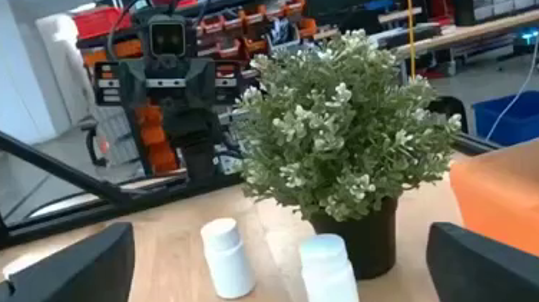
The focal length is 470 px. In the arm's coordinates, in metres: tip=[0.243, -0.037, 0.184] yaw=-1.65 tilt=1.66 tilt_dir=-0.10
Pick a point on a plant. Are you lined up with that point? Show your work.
Plant: pixel (341, 135)
Spot straight below the gripper: below the picture
Error right in the picture ≈ 0.061 m
Error up in the picture ≈ 0.246 m
Picture right, in the arm's axes = (cos(yaw), sin(yaw)) = (cos(-1.65), sin(-1.65)) = (-0.079, -0.997)
Picture up, in the arm's axes = (-sin(yaw), cos(yaw)) = (0.997, -0.079)
Move = error right × picture right + error up × picture up = 0.061 × (-0.079, -0.997) + 0.246 × (0.997, -0.079) = (0.240, -0.080) m
Target = tip + move = (0.243, -0.037) + (0.240, -0.080) = (0.483, -0.117) m
Length of the move = √(0.240² + (-0.080)²) = 0.253 m
Lined up (within 0.02 m)? 0.253 ≥ 0.02, so no
